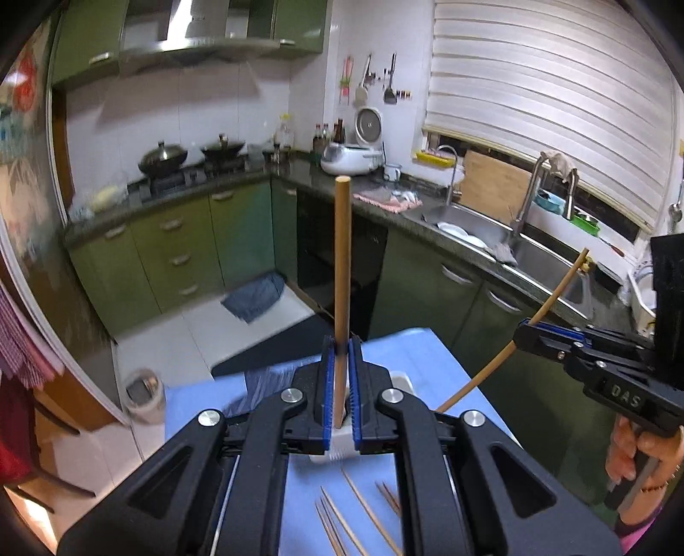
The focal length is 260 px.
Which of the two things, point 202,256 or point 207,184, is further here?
point 202,256

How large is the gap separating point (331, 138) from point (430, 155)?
71.0 centimetres

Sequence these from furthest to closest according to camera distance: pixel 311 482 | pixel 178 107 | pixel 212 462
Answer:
pixel 178 107, pixel 311 482, pixel 212 462

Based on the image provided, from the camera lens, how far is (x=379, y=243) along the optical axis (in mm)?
1041

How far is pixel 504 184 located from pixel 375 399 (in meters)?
1.309

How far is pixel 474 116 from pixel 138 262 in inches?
77.25

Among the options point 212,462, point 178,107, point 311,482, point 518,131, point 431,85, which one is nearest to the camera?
point 212,462

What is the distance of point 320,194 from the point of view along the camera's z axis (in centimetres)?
118.4

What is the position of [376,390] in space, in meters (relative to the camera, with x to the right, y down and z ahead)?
(0.012, 0.037, 0.082)

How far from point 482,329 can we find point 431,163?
0.936m

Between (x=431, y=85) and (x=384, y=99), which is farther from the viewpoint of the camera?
(x=384, y=99)

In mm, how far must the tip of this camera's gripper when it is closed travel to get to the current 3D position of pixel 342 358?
9

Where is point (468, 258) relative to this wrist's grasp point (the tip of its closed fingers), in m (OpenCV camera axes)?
(0.409, -0.105, 0.637)

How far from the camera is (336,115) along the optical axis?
1.602 m

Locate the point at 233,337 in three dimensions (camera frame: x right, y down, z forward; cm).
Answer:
(-63.5, 34.3, 145.4)

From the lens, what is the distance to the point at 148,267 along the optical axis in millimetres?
1190

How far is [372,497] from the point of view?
11.92 inches

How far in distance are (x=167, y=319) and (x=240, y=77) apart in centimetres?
179.3

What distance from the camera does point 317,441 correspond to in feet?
0.210

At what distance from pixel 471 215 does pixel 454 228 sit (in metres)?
0.244

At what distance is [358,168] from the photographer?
4.440 feet

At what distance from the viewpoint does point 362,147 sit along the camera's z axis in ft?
4.824

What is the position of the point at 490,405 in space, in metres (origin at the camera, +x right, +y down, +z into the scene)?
(0.312, 0.261, 0.438)

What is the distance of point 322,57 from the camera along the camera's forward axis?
4.422 feet

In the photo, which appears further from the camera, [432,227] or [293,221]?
[293,221]

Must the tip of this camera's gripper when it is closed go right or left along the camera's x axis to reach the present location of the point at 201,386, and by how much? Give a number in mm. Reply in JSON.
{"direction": "left", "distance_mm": 273}

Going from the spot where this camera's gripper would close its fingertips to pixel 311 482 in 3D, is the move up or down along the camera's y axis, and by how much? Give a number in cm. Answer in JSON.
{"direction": "down", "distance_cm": 28.2}
